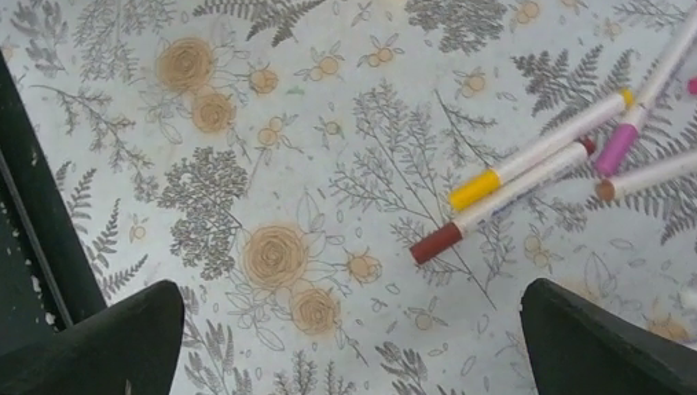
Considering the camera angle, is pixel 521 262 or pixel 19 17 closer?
pixel 521 262

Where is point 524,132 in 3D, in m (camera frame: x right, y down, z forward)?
(0.107, -0.039, 0.360)

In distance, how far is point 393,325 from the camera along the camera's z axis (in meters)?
0.343

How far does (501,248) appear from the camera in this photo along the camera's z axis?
0.344 metres

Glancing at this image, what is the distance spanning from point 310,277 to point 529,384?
5.50 inches

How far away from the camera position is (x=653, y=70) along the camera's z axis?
351 mm

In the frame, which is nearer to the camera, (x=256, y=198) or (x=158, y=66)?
(x=256, y=198)

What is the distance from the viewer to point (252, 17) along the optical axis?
40.7 centimetres

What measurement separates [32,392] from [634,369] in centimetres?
8.7

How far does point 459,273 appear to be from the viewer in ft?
1.131

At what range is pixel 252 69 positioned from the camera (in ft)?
1.304

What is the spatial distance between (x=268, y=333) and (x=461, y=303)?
115 mm

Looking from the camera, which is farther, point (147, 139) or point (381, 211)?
point (147, 139)

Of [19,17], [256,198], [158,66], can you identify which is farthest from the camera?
[19,17]

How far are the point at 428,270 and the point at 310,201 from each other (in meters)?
0.084

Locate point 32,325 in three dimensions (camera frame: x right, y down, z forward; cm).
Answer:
(-20.1, 8.2, 37.5)

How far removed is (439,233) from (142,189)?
0.194m

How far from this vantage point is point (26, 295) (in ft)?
1.250

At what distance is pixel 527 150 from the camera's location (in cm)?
34.6

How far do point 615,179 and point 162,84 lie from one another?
11.51 inches

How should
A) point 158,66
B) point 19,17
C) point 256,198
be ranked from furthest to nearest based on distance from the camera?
point 19,17
point 158,66
point 256,198

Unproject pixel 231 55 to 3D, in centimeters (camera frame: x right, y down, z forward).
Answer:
(-7.8, -9.4, 40.3)

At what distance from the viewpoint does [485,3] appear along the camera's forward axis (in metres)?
0.384
